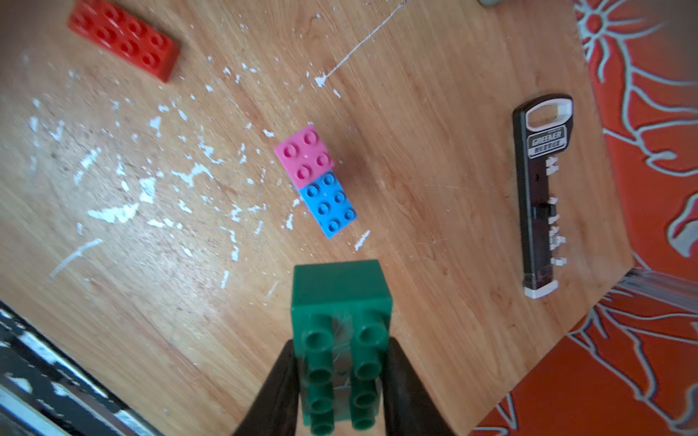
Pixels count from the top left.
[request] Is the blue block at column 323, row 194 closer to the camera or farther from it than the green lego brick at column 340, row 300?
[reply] farther
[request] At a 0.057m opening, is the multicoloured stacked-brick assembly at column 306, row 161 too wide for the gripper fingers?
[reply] No.
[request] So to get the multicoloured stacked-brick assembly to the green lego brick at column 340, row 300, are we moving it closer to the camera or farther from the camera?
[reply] closer
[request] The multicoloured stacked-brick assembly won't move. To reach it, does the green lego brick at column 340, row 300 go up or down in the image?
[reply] up
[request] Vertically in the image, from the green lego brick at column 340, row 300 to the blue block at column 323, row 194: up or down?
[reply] up
